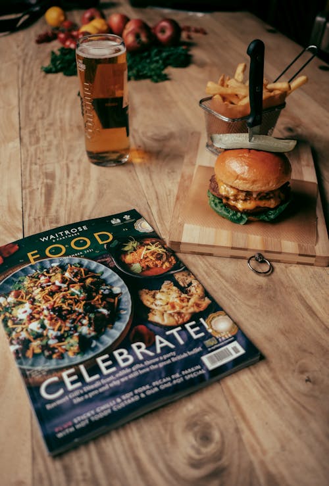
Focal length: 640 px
Estimate depth: the glass of beer seen at x=104, y=98.
79.3 cm.
The pickle slice closer than the surface at x=270, y=364? (Y/N)
N.
Estimate how far from the lens the metal frying basket seen at x=241, y=123 is.
84.8 cm.
Which object has the greater depth, the surface at x=100, y=384 or the burger patty seen at x=248, y=196?
The burger patty seen at x=248, y=196.
Is the surface at x=22, y=124 more in the foreground than the pile of french fries? (Y/N)
N.
Estimate how far from the lens the burger is.
72.8 cm.
